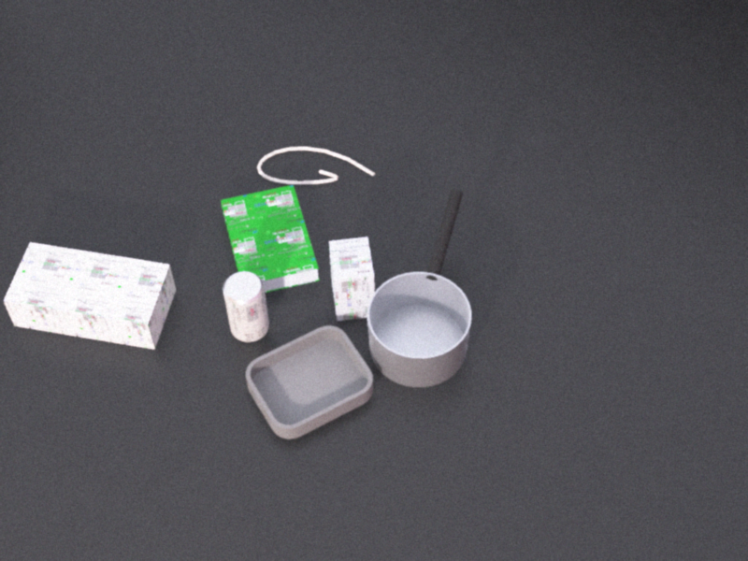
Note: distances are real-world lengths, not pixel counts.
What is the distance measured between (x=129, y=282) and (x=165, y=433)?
26.8 cm

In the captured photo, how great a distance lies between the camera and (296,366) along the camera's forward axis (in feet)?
6.711

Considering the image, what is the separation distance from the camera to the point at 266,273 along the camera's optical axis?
6.944 ft

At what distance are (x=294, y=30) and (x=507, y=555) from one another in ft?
3.958

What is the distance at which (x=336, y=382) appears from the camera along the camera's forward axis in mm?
2026

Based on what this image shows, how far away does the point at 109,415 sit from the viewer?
1.998 metres

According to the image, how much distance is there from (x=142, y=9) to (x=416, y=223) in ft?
2.642

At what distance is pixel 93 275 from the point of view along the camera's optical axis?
81.42 inches

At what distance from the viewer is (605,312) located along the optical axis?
2105 mm

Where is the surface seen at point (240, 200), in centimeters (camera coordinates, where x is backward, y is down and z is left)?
(-221.2, -14.5, 24.2)

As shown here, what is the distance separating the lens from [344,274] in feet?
6.579

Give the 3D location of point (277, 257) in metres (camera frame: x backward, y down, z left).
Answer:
(-2.136, -0.040, 0.170)

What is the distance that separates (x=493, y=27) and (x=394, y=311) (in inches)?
29.11

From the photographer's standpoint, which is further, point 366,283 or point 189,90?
point 189,90

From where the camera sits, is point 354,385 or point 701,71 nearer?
point 354,385

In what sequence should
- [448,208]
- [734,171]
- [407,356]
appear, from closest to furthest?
[407,356], [448,208], [734,171]

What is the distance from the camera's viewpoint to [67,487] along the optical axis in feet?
6.312

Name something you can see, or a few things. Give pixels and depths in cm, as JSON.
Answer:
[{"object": "tray", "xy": [309, 381], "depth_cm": 202.7}, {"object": "book", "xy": [270, 237], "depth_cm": 216.2}]
